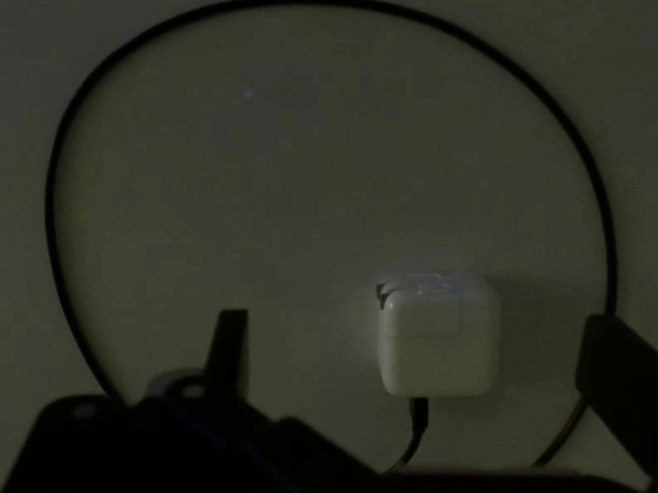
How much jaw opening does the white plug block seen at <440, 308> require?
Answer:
4.7 centimeters
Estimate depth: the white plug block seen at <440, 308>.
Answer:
23.3 centimeters
